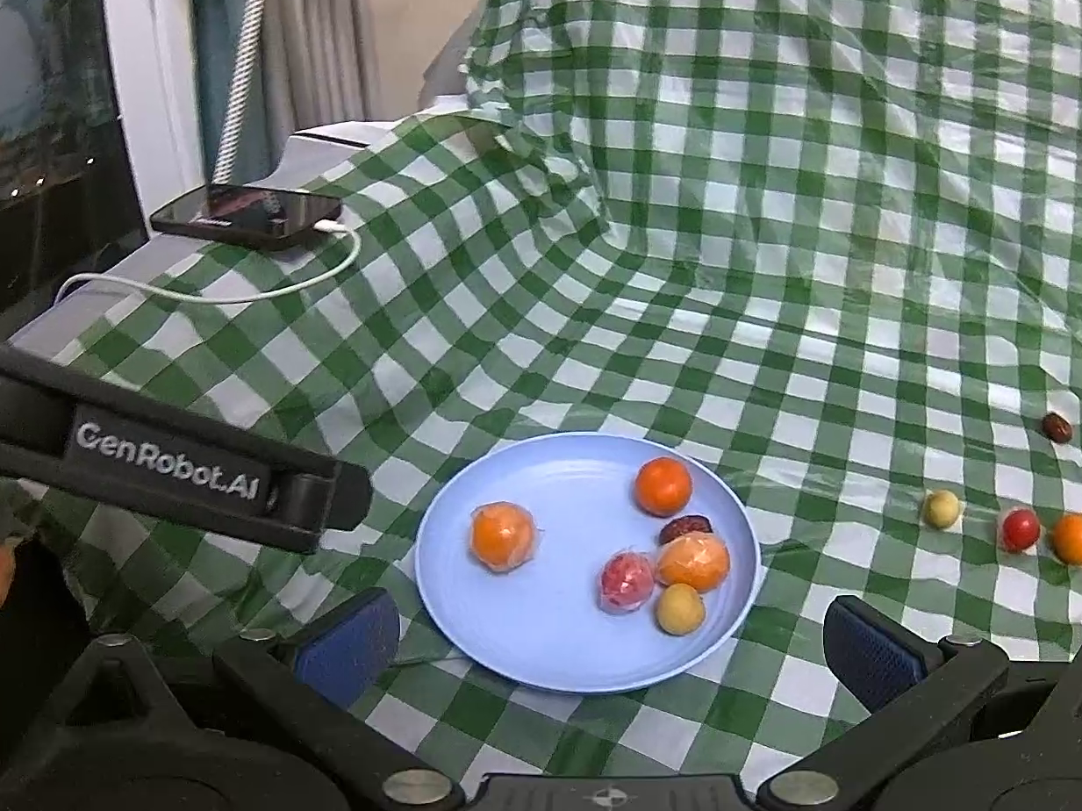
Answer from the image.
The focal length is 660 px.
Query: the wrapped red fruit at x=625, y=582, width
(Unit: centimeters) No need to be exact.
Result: Approx. 3 cm.
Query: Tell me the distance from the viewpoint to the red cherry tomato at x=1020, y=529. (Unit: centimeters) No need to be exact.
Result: Approx. 38 cm.
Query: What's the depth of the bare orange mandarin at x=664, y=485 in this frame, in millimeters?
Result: Approx. 409 mm.
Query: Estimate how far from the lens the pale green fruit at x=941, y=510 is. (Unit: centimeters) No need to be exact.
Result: Approx. 41 cm.
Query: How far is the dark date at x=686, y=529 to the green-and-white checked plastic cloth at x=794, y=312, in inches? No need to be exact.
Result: Approx. 13 in.
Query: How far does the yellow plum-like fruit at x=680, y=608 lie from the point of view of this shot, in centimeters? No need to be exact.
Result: Approx. 34 cm.
